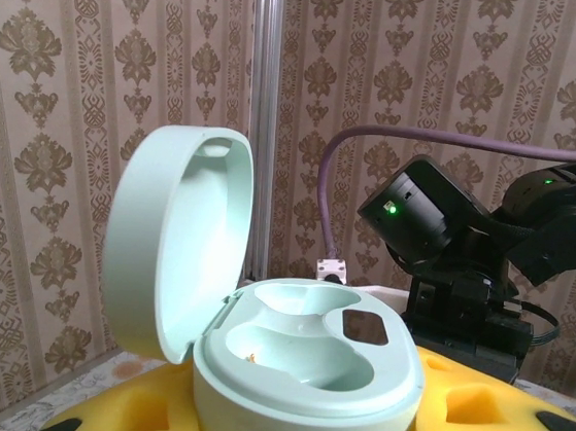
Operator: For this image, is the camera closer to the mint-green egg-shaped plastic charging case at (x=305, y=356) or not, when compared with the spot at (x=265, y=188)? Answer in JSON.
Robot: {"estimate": true}
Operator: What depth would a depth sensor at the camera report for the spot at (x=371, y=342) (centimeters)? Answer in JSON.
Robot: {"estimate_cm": 7.2}
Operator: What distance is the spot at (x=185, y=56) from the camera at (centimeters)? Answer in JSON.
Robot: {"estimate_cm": 65.5}
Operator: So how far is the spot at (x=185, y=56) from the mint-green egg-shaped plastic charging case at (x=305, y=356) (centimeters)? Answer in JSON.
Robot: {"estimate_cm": 66.9}
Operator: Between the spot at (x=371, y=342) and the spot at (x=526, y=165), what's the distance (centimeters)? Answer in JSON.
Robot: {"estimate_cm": 64.8}
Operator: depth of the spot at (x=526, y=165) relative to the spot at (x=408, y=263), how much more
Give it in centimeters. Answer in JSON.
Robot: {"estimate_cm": 30.0}
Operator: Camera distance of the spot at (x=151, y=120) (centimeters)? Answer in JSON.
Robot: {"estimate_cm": 62.5}
